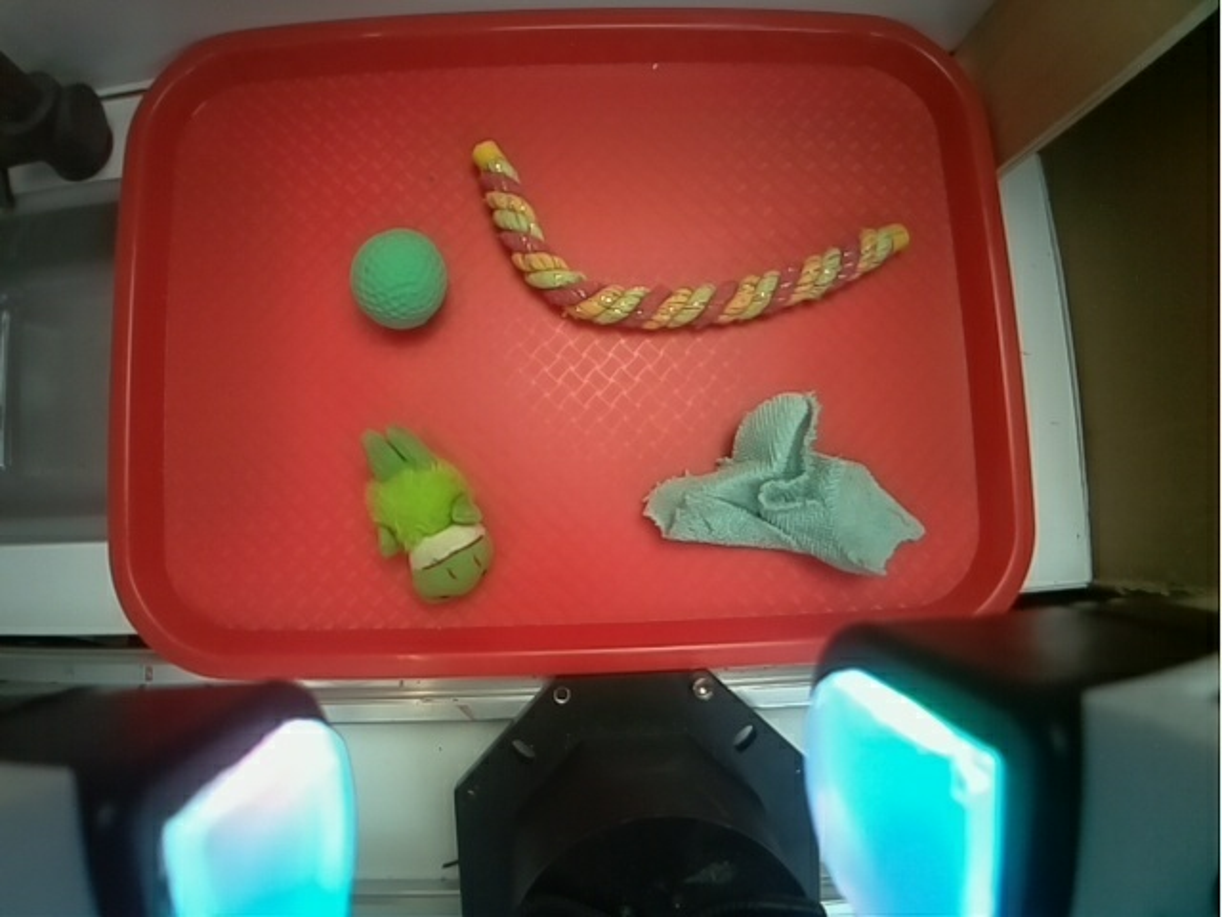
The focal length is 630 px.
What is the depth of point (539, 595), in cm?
27.0
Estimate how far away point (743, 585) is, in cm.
27.1
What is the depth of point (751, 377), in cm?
27.8
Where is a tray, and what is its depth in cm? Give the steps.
Location: (174, 595)
Edges: (111, 361), (1012, 325)
Span in pixels = √((1012 - 111)² + (361 - 325)²) = 902 px
Real span ≈ 40.1 cm
Depth = focal length × real span / span in pixels = 630 × 40.1 / 902 = 28.0 cm
